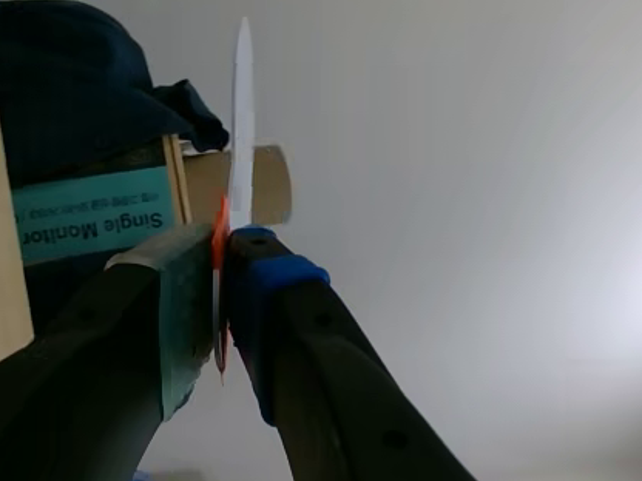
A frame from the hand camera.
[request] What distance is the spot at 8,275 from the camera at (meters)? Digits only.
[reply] 0.395
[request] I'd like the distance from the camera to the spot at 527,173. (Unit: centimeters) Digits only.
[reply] 112.5
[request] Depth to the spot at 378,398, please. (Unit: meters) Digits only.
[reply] 0.073
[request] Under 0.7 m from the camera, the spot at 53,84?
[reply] Yes.
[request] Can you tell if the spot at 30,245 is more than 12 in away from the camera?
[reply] Yes.
